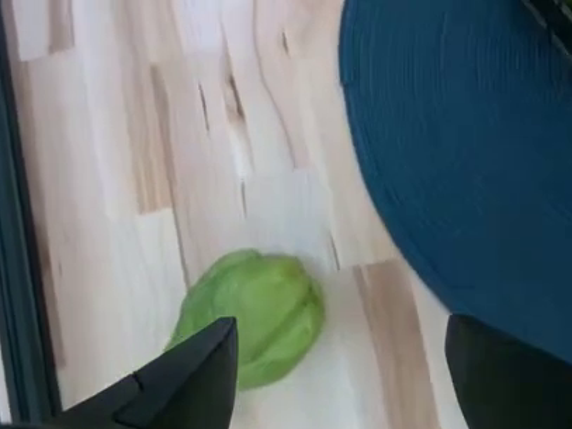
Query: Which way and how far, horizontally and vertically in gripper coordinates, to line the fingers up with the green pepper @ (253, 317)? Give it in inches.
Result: left by 1.3 inches, then down by 1.7 inches
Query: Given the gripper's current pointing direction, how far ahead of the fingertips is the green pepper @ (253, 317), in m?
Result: about 0.094 meters
